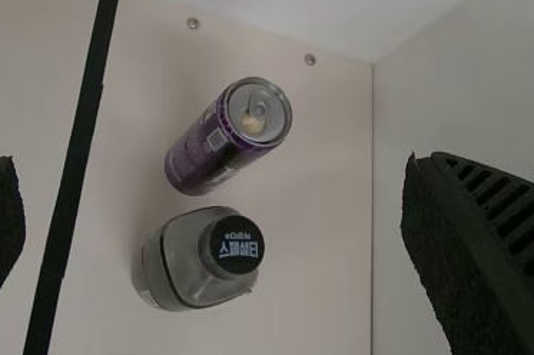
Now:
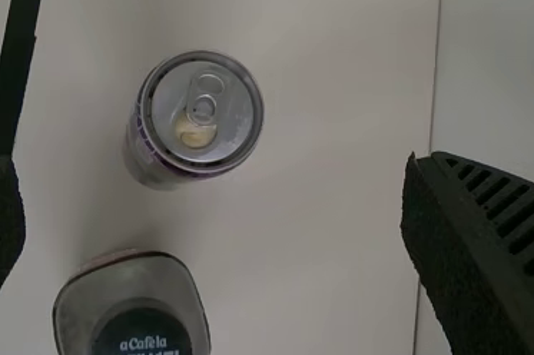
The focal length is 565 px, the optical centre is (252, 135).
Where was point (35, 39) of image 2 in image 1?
[102, 87]
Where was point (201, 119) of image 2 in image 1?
[257, 116]
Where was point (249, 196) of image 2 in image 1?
[252, 205]
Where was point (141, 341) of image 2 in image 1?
[236, 234]
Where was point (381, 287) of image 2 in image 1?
[346, 274]
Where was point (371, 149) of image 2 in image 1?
[333, 176]
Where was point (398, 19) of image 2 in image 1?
[346, 88]
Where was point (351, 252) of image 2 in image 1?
[323, 248]
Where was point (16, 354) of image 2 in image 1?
[89, 313]
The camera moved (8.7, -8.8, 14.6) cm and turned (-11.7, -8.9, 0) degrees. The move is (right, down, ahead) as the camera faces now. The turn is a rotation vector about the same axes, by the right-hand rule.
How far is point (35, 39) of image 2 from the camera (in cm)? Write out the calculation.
Same point in image 1: (102, 87)
Lens distortion: small
With the camera's turn undone = (102, 87) rotated by (11.7, 8.9, 0) degrees = (189, -30)
Shift in x = 189 - 35 = 154 px
Pixels from centre = 189 - 252 = -63 px
Depth = (focal length * move right - pixels from centre * move ahead) / shift = (565 * 8.7 - (-63) * 14.6) / 154 = (4915.5 - (-919.8)) / 154 = 5835.3 / 154 = 37.9 cm
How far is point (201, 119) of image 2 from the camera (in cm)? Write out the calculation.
Same point in image 1: (257, 116)
Lens distortion: small
With the camera's turn undone = (257, 116) rotated by (11.7, 8.9, 0) degrees = (347, -3)
Shift in x = 347 - 201 = 146 px
Pixels from centre = 347 - 252 = 95 px
Depth = (focal length * move right - pixels from centre * move ahead) / shift = (565 * 8.7 - 95 * 14.6) / 146 = (4915.5 - 1387) / 146 = 3528.5 / 146 = 24.2 cm
